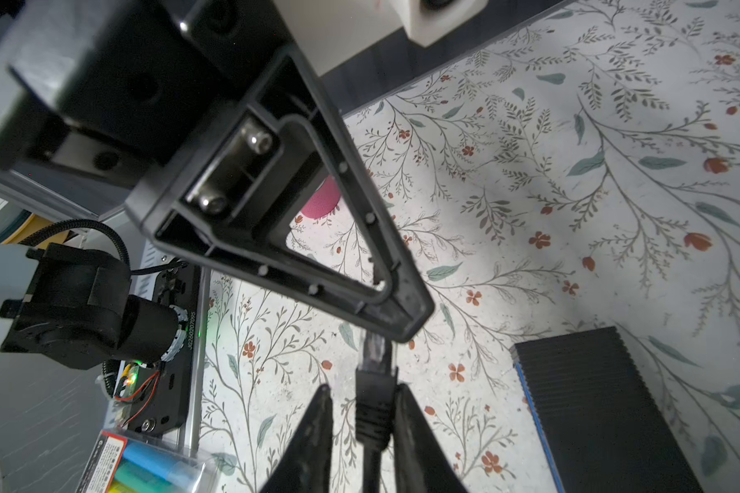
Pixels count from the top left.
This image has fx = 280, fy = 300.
How much should the hand move in the plane normal to the approach direction to point right at the ribbed black switch box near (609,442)?
[A] 0.149 m left, 0.088 m up [B] 0.149 m left, 0.088 m down [C] 0.149 m right, 0.088 m down [D] 0.149 m right, 0.088 m up
[C]
How far back from the lens is the ribbed black switch box?
[A] 0.106 m [B] 0.166 m [C] 0.067 m [D] 0.043 m
[B]
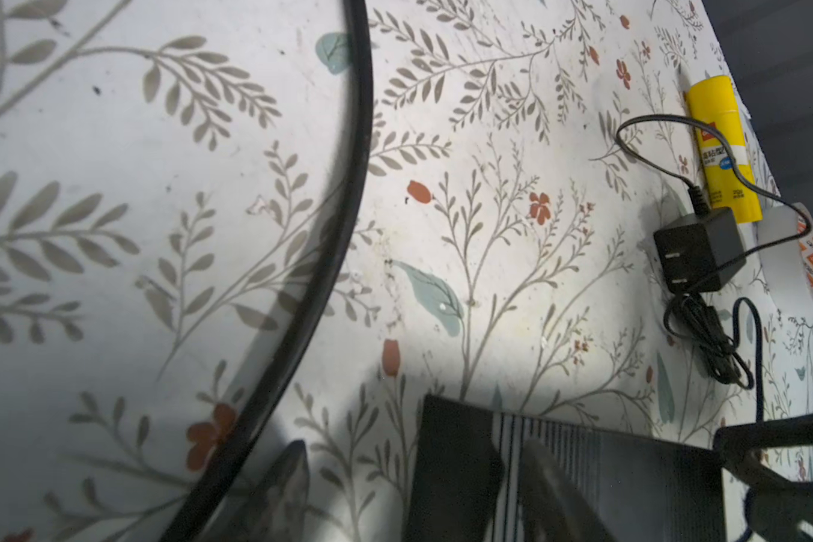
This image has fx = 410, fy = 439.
How much should the hand move in the plane normal to the approach direction to point right at the yellow glue stick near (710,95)?
[A] 0.210 m left, 0.042 m up [B] 0.210 m right, 0.042 m up [C] 0.210 m right, 0.042 m down [D] 0.210 m left, 0.042 m down
[B]
How far back from the lens is the black adapter?
[A] 0.112 m [B] 0.213 m
[B]
